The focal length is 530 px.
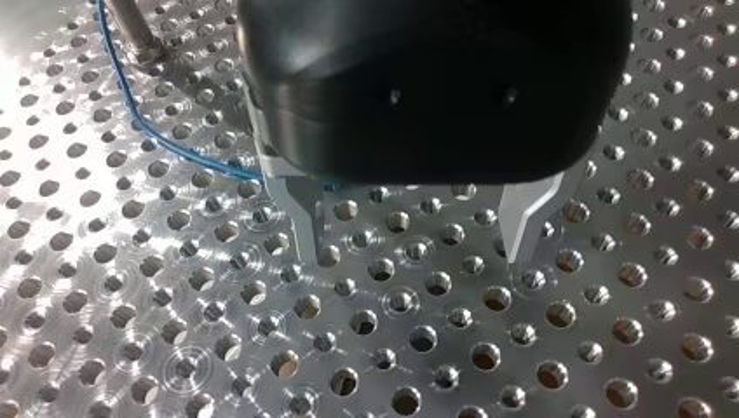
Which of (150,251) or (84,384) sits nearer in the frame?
(84,384)

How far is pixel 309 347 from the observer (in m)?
0.172

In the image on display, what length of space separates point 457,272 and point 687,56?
5.57 inches

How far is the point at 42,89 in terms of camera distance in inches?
9.68

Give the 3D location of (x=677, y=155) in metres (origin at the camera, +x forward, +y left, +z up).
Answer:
(0.198, -0.113, 0.026)

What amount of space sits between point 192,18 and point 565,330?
224mm

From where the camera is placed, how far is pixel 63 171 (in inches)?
8.65

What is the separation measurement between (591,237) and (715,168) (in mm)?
56

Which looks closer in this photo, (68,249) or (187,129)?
(68,249)

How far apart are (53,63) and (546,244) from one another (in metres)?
0.240

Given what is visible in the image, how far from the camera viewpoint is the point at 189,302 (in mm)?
184

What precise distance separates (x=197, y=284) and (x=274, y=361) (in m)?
0.042

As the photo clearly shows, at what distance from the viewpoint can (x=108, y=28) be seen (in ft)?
0.857

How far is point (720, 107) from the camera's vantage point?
0.208 m

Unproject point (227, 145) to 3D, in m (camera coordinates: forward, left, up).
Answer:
(0.220, 0.061, 0.033)

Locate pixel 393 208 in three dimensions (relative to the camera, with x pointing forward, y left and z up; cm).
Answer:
(19.7, -0.7, 0.6)

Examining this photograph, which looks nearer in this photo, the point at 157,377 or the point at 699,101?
the point at 157,377

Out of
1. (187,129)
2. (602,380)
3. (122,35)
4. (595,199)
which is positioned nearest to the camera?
(602,380)

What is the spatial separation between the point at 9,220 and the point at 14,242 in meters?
0.012

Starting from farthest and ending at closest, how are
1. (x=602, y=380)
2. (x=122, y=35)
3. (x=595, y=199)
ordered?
(x=122, y=35)
(x=595, y=199)
(x=602, y=380)

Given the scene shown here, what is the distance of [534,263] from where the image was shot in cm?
18.1

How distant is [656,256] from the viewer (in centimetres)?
18.0

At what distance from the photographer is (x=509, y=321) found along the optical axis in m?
0.171
